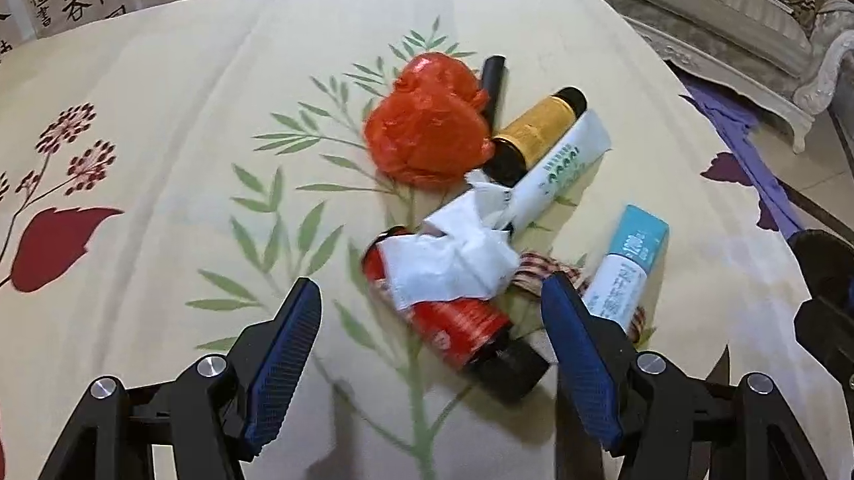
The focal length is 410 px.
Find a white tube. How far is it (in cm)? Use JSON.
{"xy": [557, 168], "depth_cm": 17.3}
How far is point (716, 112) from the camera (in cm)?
129.5
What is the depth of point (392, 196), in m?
0.18
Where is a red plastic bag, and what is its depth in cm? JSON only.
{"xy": [425, 129], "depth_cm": 15.6}
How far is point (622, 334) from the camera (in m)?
0.08
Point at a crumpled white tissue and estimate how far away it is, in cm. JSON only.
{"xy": [452, 261], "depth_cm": 12.1}
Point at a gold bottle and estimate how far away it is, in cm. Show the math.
Position in the image: (538, 129)
Edges: (517, 117), (550, 150)
Apparent size = √((550 - 517)² + (150 - 117)²) = 47 px
Physical size ≈ 2.1 cm
Depth = focal length · physical size / apparent size = 410 · 2.1 / 47 = 18.3 cm
